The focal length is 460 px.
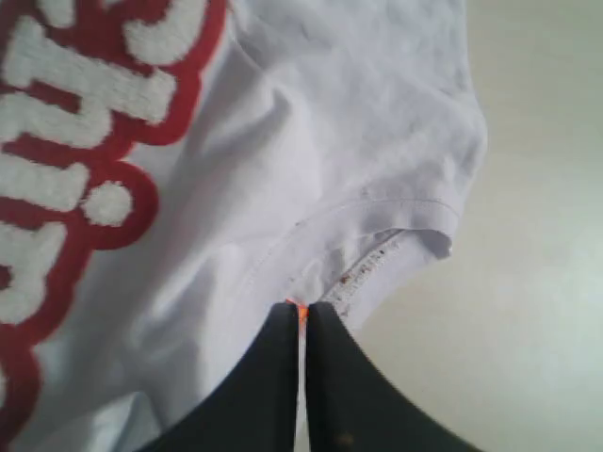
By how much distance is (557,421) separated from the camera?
250 millimetres

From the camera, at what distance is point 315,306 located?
0.372 feet

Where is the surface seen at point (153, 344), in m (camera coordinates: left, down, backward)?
(0.056, 0.052, -0.178)

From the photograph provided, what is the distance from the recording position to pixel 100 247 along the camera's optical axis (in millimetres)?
184

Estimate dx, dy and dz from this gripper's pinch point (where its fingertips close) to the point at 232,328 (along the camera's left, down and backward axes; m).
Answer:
(0.030, 0.017, -0.076)

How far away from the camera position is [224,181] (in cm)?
19.0

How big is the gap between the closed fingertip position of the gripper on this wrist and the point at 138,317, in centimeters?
8.6

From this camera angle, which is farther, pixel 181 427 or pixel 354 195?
pixel 354 195

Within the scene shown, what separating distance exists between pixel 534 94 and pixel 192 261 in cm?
20.9

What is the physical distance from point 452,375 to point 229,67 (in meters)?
0.182

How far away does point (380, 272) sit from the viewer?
0.740 feet

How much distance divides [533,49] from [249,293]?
210 mm

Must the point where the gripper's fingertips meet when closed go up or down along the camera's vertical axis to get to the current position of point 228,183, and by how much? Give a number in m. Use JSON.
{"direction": "up", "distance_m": 0.044}

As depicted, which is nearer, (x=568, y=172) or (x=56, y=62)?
(x=56, y=62)

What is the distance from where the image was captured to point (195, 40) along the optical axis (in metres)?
0.193

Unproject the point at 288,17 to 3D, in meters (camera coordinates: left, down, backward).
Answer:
(0.005, -0.087, -0.214)

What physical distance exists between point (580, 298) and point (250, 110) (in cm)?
20.9

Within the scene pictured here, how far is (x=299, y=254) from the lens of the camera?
0.214m

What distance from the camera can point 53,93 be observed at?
17.7cm

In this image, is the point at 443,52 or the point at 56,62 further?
the point at 443,52

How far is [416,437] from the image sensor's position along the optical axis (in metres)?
0.063

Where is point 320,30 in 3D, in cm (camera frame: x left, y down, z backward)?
(-1.0, -8.4, -22.0)

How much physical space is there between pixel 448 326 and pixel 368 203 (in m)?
0.074

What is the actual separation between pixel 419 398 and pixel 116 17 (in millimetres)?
215

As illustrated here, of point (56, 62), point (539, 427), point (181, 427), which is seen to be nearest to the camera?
point (181, 427)

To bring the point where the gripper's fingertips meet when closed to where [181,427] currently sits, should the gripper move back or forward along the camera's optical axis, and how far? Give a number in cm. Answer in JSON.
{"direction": "back", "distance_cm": 5.4}

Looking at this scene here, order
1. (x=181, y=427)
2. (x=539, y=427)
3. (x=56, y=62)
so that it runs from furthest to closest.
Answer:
(x=539, y=427), (x=56, y=62), (x=181, y=427)
